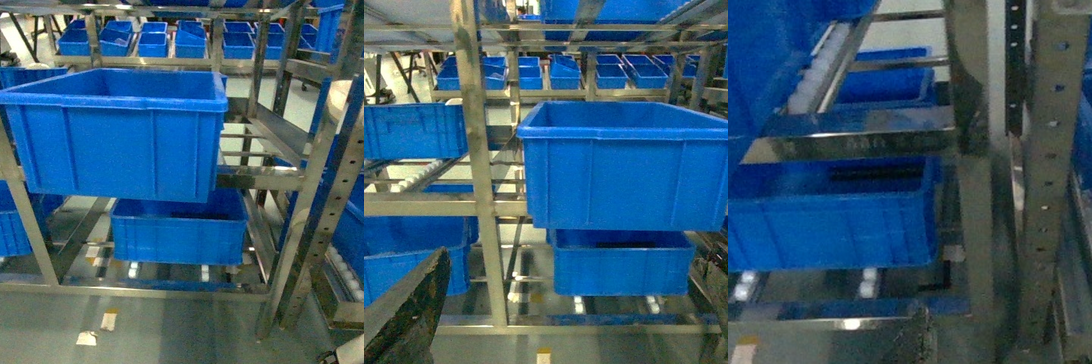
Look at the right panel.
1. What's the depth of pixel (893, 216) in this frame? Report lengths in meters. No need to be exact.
It's roughly 0.85m from the lens.
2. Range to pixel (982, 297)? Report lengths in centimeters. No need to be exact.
It's roughly 78cm from the lens.
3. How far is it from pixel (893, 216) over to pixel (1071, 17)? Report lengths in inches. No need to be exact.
About 19in apart.
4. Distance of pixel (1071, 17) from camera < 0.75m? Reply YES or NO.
YES.
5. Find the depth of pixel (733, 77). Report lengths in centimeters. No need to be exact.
About 50cm.
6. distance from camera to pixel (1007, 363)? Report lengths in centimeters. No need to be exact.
Looks like 102cm.
